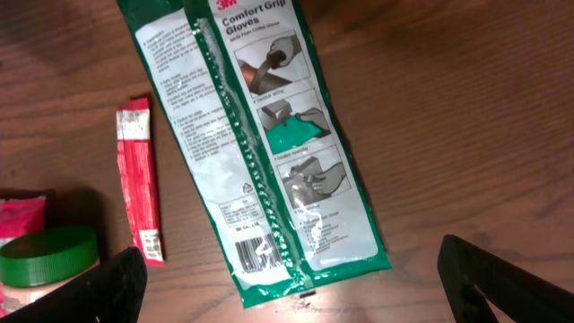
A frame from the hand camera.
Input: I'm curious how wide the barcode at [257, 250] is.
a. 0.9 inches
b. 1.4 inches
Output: b. 1.4 inches
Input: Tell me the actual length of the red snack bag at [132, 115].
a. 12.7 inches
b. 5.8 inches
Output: b. 5.8 inches
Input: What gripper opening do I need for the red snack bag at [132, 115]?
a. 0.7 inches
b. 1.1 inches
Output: b. 1.1 inches
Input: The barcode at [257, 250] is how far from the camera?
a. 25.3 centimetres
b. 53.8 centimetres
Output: a. 25.3 centimetres
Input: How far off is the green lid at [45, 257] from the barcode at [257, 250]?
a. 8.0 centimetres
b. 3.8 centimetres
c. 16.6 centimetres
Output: c. 16.6 centimetres
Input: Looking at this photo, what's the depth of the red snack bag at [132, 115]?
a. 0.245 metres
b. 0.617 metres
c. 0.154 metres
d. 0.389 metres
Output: a. 0.245 metres
